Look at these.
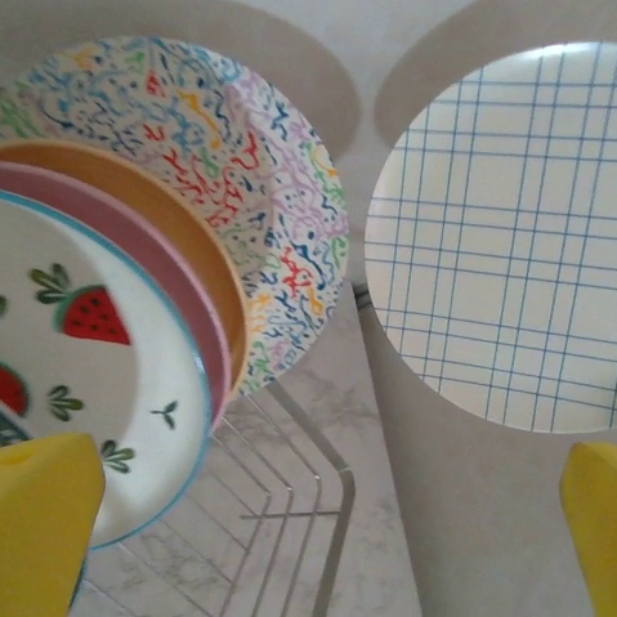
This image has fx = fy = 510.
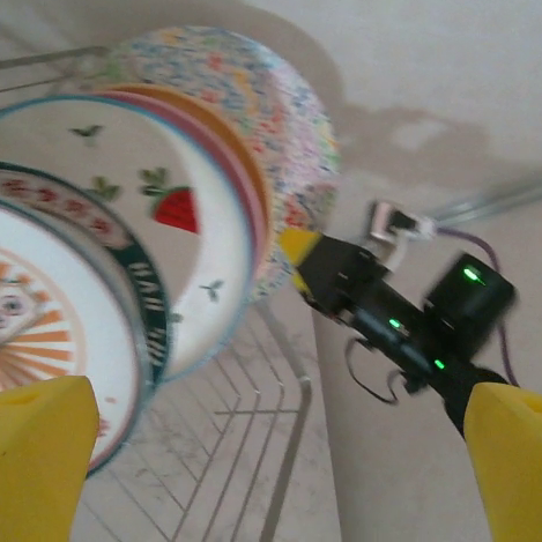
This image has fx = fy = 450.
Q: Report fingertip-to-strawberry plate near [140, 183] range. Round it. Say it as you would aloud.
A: Twenty-three centimetres
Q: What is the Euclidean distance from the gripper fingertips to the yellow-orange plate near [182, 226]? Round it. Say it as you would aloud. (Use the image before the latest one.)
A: Eighteen centimetres
